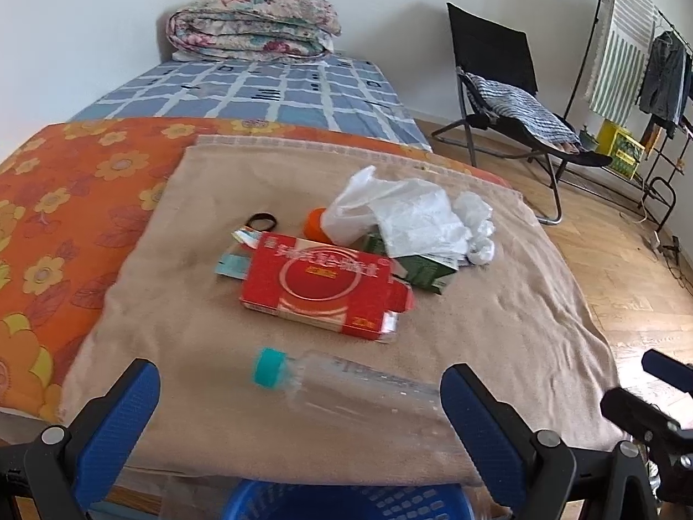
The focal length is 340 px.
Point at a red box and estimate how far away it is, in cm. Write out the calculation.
Location: (324, 289)
Edge pixels: (248, 269), (410, 306)
Apparent span = sqrt((410 - 248)^2 + (306 - 269)^2) = 166 px
Actual span: about 15.7 cm
Depth = focal length * actual span / apparent span = 340 * 15.7 / 166 = 32.2 cm
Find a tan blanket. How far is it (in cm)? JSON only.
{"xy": [490, 339], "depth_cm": 33.4}
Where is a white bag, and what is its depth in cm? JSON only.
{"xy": [407, 217], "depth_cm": 35.8}
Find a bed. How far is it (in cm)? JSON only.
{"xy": [20, 228], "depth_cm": 39.1}
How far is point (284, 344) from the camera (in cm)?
30.7
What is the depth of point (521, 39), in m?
1.267
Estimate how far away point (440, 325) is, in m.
0.340
